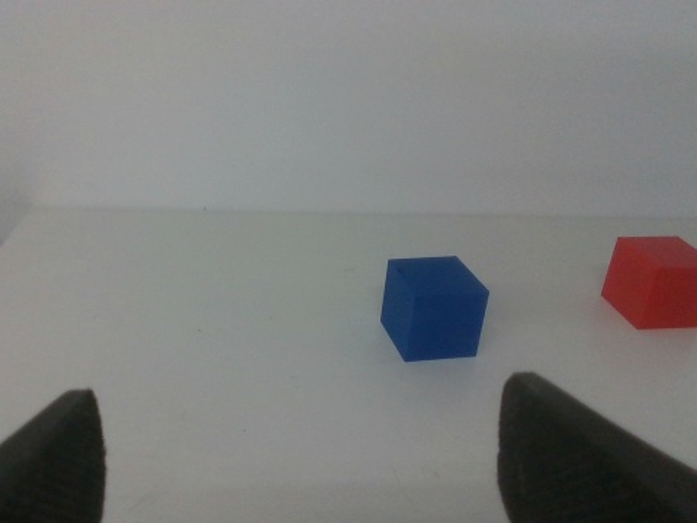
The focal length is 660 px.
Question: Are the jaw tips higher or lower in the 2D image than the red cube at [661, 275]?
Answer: lower

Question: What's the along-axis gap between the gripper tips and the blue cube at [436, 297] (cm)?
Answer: 28.3

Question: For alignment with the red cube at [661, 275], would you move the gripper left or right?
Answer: right

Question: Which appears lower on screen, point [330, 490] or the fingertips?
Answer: point [330, 490]

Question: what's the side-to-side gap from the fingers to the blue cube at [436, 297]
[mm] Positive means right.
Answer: 92

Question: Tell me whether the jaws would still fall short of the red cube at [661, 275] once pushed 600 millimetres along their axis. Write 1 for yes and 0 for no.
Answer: 0

